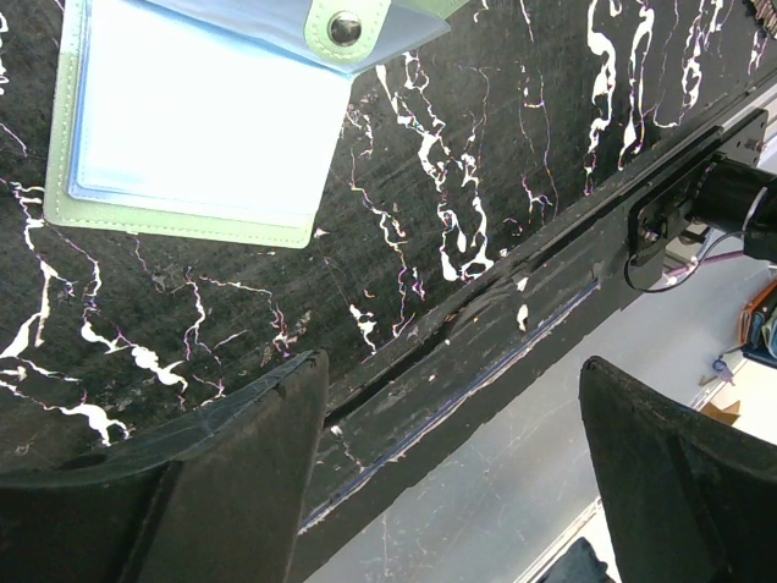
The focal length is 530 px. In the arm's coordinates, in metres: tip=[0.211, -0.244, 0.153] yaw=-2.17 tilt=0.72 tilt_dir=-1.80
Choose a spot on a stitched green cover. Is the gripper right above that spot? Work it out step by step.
Stitched green cover: pixel (67, 213)
Spot straight below the gripper: (265, 203)
Offset right in the image ≈ -0.070 m
Offset up in the image ≈ 0.017 m
Image right, in the arm's axes = (cos(yaw), sin(yaw)) = (cos(-2.17), sin(-2.17)) = (-0.564, -0.826)
Image up, in the arm's axes = (-sin(yaw), cos(yaw)) = (0.826, -0.564)
Move = offset right * image right + offset up * image up = -0.070 * (-0.564, -0.826) + 0.017 * (0.826, -0.564) = (0.054, 0.048) m
Target = tip + move = (0.211, -0.244) + (0.054, 0.048) = (0.265, -0.196) m
Distance to move = sqrt(0.054^2 + 0.048^2) = 0.072 m
Lined up (within 0.02 m)? 0.072 >= 0.02, so no
